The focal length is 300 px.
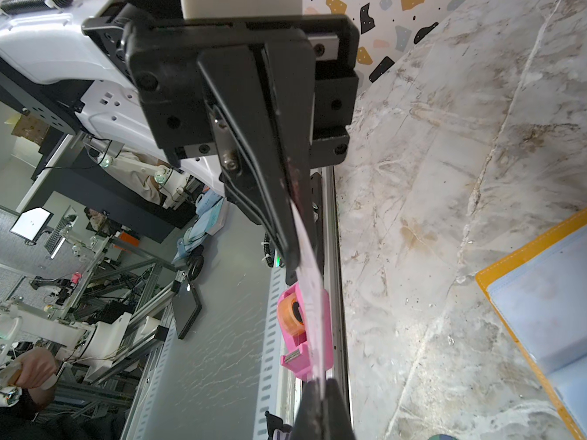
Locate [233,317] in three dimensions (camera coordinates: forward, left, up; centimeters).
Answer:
(52.3, 10.0, -15.9)

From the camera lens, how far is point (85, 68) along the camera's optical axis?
0.273m

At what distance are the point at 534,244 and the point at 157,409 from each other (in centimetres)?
64.7

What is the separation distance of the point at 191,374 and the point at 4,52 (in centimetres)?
47.0

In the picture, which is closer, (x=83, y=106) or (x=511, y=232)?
(x=511, y=232)

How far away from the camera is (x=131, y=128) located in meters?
0.383

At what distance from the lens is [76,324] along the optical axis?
0.898 meters

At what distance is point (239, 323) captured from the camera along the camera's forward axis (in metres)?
0.499

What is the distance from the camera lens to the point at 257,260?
55.9 centimetres

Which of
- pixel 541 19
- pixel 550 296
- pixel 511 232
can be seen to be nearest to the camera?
pixel 550 296

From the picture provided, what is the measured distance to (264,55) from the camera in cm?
11.9

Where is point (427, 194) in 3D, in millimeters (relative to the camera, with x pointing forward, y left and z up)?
(330, -157, 28)

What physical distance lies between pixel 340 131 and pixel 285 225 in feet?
0.294

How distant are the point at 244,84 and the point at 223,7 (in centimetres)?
3.5

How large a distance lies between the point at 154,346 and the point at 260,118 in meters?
0.757

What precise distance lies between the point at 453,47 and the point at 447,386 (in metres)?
0.435

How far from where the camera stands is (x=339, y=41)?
0.464 ft

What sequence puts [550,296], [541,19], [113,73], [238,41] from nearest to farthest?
[238,41]
[550,296]
[113,73]
[541,19]

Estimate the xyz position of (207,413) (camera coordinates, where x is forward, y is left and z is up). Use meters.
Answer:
(0.446, 0.124, -0.269)

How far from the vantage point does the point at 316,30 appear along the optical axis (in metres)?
0.138

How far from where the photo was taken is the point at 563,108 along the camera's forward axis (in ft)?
0.837

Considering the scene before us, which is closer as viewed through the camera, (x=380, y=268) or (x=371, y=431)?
(x=371, y=431)

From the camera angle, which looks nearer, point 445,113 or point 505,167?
point 505,167
